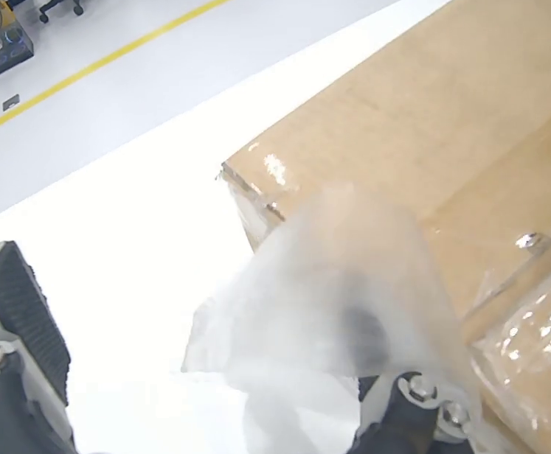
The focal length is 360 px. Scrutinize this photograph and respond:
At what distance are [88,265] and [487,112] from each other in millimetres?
355

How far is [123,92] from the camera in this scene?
5.598 feet

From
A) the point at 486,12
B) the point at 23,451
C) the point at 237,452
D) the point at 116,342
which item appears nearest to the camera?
the point at 23,451

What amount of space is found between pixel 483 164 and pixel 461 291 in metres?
0.055

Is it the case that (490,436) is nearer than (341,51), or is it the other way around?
(490,436)

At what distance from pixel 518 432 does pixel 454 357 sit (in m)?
0.027

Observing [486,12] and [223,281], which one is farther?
[223,281]

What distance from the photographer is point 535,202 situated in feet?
0.438

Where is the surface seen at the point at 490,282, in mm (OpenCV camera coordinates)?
(65, 17, 118)

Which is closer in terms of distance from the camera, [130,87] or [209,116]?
[209,116]

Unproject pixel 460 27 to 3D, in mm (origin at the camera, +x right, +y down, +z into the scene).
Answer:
(94, -102, 203)

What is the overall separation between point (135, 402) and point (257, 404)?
0.338ft

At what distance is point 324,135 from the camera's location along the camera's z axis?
6.74 inches

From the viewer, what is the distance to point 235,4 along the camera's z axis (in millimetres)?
2045

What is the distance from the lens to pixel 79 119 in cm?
163.9

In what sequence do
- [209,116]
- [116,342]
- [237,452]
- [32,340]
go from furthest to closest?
[209,116], [116,342], [237,452], [32,340]

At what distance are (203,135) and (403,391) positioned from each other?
0.405 m

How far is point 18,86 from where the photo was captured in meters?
1.991

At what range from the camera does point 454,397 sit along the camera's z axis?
3.53 inches

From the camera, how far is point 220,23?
6.366ft

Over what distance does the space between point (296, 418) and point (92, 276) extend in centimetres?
24.3

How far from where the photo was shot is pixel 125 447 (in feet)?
0.809

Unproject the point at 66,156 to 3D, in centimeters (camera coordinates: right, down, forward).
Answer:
(-94.4, -33.2, 148.4)
